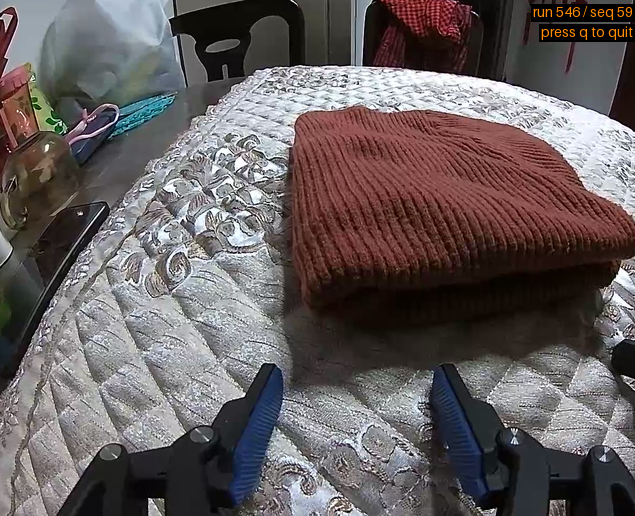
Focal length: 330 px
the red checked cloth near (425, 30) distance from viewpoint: 798 mm
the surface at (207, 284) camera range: 166 mm
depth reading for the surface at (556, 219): 117 mm
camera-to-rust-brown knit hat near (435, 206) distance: 124 mm
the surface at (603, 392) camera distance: 98 mm
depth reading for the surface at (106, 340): 143 mm
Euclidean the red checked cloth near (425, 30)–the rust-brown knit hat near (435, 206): 1000 mm
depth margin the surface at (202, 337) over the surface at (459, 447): 67 mm
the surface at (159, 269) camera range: 177 mm
